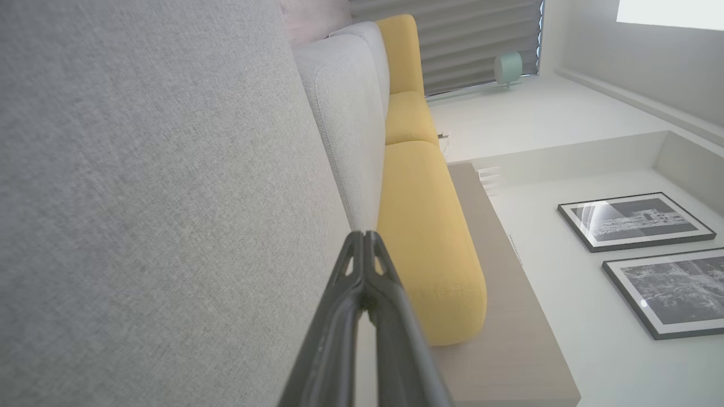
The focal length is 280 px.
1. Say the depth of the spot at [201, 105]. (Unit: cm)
17.7 cm
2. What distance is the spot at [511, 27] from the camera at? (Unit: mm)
3083 mm
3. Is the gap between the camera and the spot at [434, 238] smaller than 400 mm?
nope
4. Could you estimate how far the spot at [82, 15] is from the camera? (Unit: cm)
11.4 cm
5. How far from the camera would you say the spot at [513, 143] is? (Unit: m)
2.031 m
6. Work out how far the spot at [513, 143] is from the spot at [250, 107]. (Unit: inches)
87.3 in
